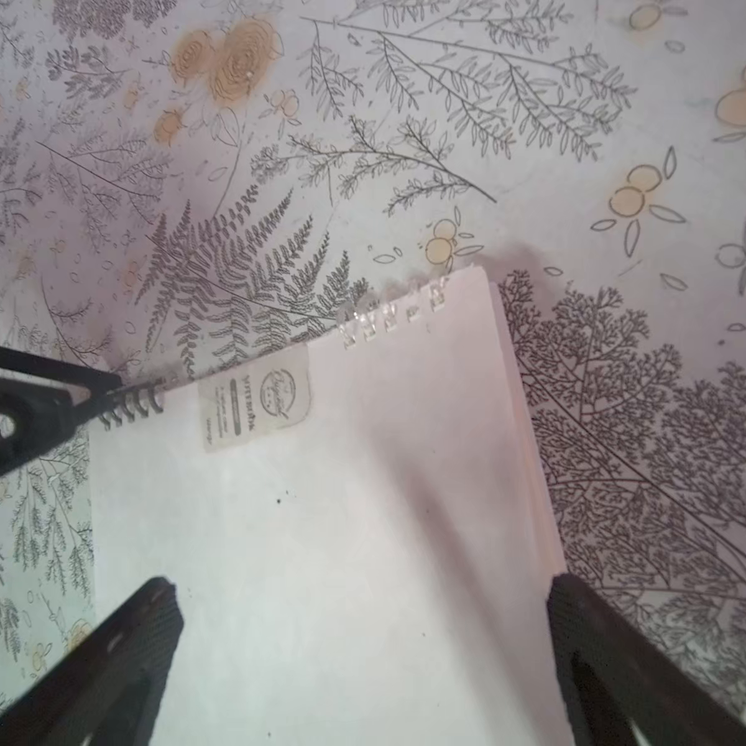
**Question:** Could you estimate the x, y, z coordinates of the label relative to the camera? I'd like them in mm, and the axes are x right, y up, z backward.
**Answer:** -45, -14, -184

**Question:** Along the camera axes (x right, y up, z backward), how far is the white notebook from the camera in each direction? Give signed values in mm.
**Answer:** -3, -59, -151

